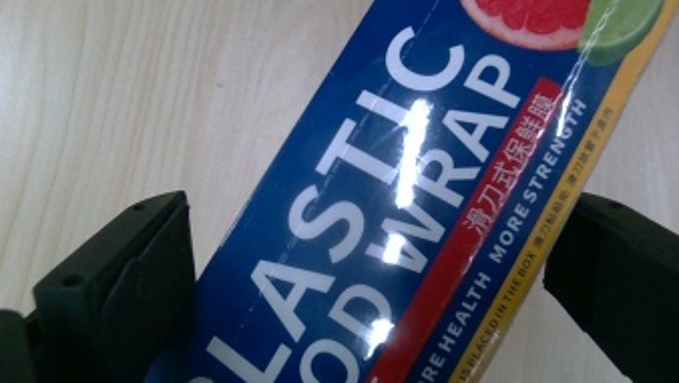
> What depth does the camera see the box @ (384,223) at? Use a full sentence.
Along the camera's viewing axis, the box @ (384,223) is 0.080 metres out.
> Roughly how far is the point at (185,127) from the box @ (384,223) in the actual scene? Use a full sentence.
In the real scene, the point at (185,127) and the box @ (384,223) are separated by 0.151 metres, point to point.
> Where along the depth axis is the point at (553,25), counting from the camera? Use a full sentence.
Measured from the camera, the point at (553,25) is 0.078 metres away.
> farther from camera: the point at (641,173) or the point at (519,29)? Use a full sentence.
Of the point at (641,173) and the point at (519,29), the one sitting further away is the point at (641,173).
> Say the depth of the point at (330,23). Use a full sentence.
From the lens, the point at (330,23) is about 0.206 metres away.
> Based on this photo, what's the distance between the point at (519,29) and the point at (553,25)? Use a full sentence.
From the point at (519,29) to the point at (553,25) it is 0.006 metres.
